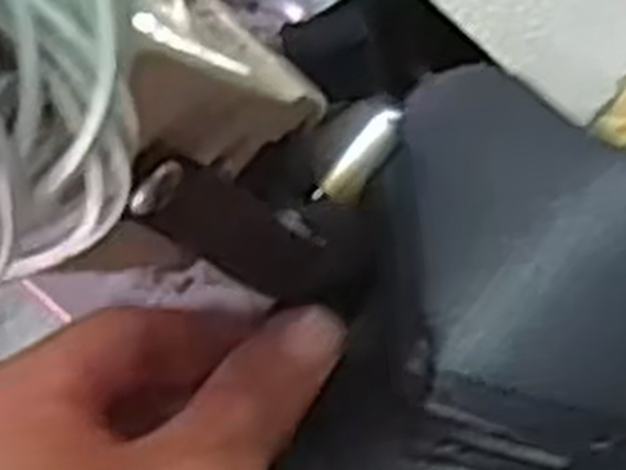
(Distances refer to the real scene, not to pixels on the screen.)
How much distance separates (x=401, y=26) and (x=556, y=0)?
3.8 centimetres

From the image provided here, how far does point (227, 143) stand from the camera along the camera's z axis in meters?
0.217

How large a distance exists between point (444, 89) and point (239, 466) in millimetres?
102

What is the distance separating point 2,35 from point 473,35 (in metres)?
0.183

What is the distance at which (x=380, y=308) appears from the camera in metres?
0.288

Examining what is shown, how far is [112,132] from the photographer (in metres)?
0.139

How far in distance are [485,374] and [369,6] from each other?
0.095 metres

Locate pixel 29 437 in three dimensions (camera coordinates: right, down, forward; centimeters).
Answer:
(-5.4, 3.9, 24.7)

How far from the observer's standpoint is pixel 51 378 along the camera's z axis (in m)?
0.260

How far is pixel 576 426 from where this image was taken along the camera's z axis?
0.265 m

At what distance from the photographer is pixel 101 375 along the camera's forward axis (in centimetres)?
27.0

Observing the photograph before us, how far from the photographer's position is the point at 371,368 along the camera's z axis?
11.17 inches

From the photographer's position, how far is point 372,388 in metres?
0.281

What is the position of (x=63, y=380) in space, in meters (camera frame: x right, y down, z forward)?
(-0.050, 0.030, 0.261)

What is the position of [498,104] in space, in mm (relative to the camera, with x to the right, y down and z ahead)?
(44, -31, 291)

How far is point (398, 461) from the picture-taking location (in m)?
0.274
